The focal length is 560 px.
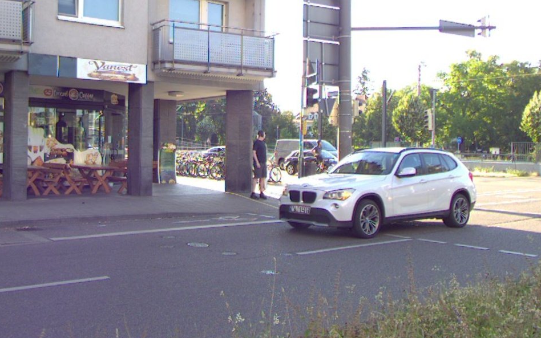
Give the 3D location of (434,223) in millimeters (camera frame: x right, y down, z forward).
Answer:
(3117, 999, 11751)

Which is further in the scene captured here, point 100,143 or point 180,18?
point 100,143

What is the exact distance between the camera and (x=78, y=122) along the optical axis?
68.1ft

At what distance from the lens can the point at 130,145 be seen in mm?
15350

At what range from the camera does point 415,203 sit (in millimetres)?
11091

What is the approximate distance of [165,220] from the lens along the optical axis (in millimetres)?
11096

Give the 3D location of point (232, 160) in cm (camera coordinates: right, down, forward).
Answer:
(-122, -26, 1769)

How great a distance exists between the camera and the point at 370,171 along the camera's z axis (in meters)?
10.9

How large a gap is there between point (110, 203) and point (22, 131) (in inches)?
201

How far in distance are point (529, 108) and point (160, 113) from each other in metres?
47.5

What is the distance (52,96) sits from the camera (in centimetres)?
1626

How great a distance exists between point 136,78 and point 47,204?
4.52 m

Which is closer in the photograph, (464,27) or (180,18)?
(180,18)

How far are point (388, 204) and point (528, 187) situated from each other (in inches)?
509

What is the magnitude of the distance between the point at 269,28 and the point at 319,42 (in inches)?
171

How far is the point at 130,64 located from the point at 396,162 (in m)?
7.47

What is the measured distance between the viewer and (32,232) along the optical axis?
925 centimetres

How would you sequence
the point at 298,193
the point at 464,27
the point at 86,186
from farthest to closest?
1. the point at 464,27
2. the point at 86,186
3. the point at 298,193

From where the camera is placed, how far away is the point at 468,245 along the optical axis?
360 inches

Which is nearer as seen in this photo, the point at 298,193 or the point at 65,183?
the point at 298,193

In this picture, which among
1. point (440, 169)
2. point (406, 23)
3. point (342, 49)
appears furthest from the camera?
point (406, 23)

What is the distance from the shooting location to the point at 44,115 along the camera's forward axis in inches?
651

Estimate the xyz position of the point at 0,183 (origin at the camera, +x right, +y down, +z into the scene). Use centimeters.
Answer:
(-665, 37, 1307)
